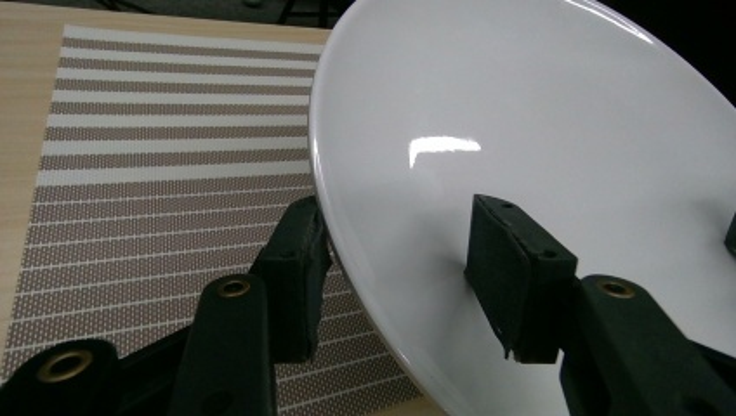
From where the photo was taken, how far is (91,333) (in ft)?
0.568

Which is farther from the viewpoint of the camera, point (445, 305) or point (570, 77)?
point (570, 77)

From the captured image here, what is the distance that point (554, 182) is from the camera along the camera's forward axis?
146 mm

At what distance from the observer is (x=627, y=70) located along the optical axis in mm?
172

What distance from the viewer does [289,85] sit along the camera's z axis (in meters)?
0.304

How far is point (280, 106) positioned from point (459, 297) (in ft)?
0.774

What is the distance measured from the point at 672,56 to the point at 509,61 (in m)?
0.083

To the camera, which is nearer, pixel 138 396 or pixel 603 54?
pixel 138 396

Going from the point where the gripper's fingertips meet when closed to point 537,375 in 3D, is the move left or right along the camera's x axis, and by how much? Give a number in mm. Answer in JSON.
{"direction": "right", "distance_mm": 31}

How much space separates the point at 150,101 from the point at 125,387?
24.8 centimetres

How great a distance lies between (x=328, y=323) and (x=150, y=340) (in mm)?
87

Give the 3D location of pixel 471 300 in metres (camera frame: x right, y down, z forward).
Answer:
(0.026, 0.023, 0.095)

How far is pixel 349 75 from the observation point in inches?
4.61

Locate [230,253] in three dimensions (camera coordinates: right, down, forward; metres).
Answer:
(-0.078, 0.026, 0.212)

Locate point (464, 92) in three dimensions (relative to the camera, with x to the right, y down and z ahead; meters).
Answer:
(0.037, -0.044, 0.144)

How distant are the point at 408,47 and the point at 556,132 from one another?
7.3 centimetres

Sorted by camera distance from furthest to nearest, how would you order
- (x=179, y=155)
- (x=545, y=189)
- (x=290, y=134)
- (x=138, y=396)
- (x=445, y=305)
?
(x=290, y=134) > (x=179, y=155) > (x=545, y=189) > (x=445, y=305) > (x=138, y=396)

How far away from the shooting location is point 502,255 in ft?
0.270

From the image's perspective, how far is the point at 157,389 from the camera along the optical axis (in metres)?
0.061

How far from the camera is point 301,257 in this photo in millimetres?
74

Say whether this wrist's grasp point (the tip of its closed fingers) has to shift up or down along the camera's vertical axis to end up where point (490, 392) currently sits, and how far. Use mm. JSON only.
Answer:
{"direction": "down", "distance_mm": 35}

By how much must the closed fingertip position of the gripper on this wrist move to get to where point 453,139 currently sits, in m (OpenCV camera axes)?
(0.020, -0.032, 0.018)

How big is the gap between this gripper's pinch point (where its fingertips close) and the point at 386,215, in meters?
0.015

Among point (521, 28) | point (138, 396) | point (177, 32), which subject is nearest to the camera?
point (138, 396)

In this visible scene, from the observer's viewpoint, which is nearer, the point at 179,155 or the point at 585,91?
the point at 585,91

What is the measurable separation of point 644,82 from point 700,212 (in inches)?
2.47

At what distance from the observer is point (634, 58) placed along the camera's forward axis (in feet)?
0.569
